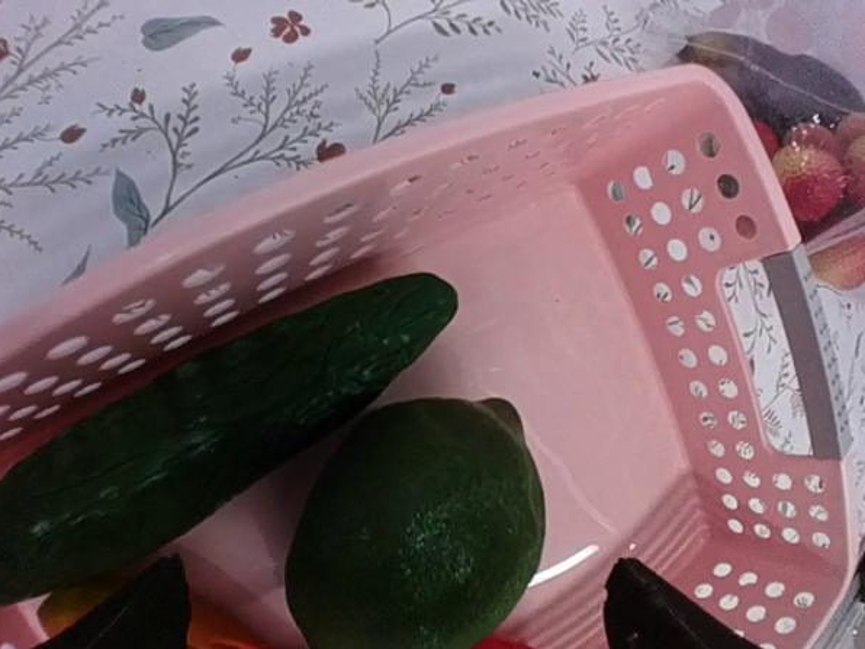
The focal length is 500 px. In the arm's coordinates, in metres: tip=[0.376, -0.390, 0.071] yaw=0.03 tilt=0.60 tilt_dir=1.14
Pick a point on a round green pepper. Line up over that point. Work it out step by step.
Round green pepper: pixel (415, 530)
Going straight down, the gripper lands at: (387, 579)
Error right in the image ≈ 0.006 m
Error up in the image ≈ 0.011 m
Image right, in the arm's axes = (cos(yaw), sin(yaw)) = (cos(0.03), sin(0.03)) = (1.000, 0.030)
Image up, in the arm's axes = (-sin(yaw), cos(yaw)) = (-0.030, 1.000)
Move = error right * image right + error up * image up = 0.006 * (1.000, 0.030) + 0.011 * (-0.030, 1.000) = (0.006, 0.011) m
Goal = tip + move = (0.376, -0.390) + (0.006, 0.011) = (0.382, -0.379) m
Length of the move = sqrt(0.006^2 + 0.011^2) = 0.013 m
Lined up to begin with (within 0.02 m)? 0.013 < 0.02, so yes
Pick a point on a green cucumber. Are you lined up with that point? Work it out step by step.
Green cucumber: pixel (199, 437)
Going straight down, the gripper lands at: (387, 579)
Error right in the image ≈ -0.041 m
Error up in the image ≈ 0.030 m
Image right, in the arm's axes = (cos(yaw), sin(yaw)) = (cos(0.03), sin(0.03)) = (1.000, 0.030)
Image up, in the arm's axes = (-sin(yaw), cos(yaw)) = (-0.030, 1.000)
Move = error right * image right + error up * image up = -0.041 * (1.000, 0.030) + 0.030 * (-0.030, 1.000) = (-0.042, 0.029) m
Goal = tip + move = (0.376, -0.390) + (-0.042, 0.029) = (0.334, -0.361) m
Length of the move = sqrt((-0.042)^2 + 0.029^2) = 0.051 m
Lined up (within 0.02 m)? 0.051 >= 0.02, so no
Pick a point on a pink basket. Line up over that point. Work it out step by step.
Pink basket: pixel (691, 365)
Going straight down, the gripper lands at: (387, 579)
Error right in the image ≈ 0.138 m
Error up in the image ≈ 0.048 m
Image right, in the arm's axes = (cos(yaw), sin(yaw)) = (cos(0.03), sin(0.03)) = (1.000, 0.030)
Image up, in the arm's axes = (-sin(yaw), cos(yaw)) = (-0.030, 1.000)
Move = error right * image right + error up * image up = 0.138 * (1.000, 0.030) + 0.048 * (-0.030, 1.000) = (0.137, 0.052) m
Goal = tip + move = (0.376, -0.390) + (0.137, 0.052) = (0.513, -0.338) m
Length of the move = sqrt(0.137^2 + 0.052^2) = 0.147 m
Lined up to begin with (within 0.02 m)? 0.147 >= 0.02, so no
